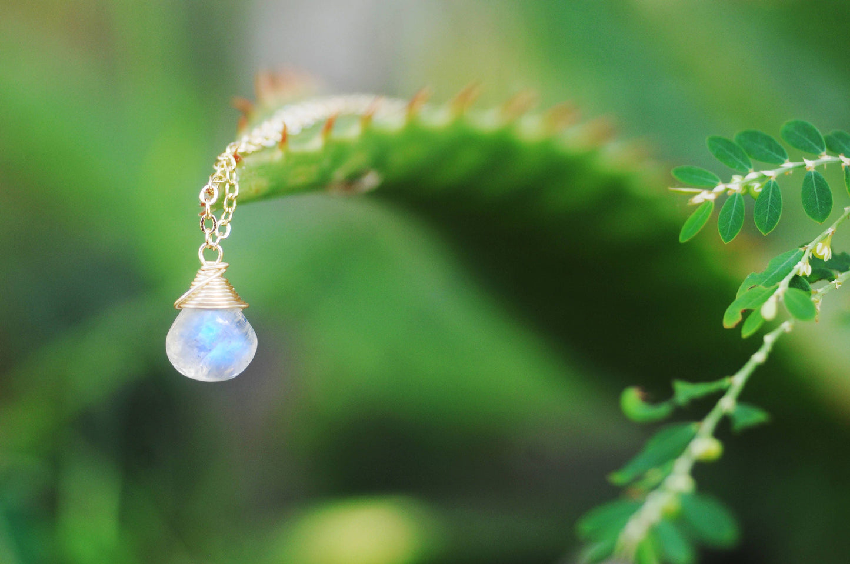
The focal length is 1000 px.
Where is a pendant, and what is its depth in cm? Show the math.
Pixel: (211, 329)
Edges: (209, 381), (212, 263)
Apparent size = √((212 − 209)² + (381 − 263)²) = 118 px
True size ≈ 1.3 cm
Depth = focal length × true size / apparent size = 1000 × 1.3 / 118 = 11.0 cm
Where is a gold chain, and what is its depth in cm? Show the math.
Pixel: (269, 140)
Edges: (198, 249), (368, 94)
Apparent size = √((368 − 198)² + (249 − 94)²) = 230 px
True size ≈ 2.7 cm
Depth = focal length × true size / apparent size = 1000 × 2.7 / 230 = 11.7 cm
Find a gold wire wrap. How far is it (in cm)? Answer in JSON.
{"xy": [211, 290], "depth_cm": 11.4}
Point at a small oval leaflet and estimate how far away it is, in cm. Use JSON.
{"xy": [656, 452], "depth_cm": 9.5}
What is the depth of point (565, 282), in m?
0.14
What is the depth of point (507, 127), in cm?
11.6
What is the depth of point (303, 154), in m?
0.11
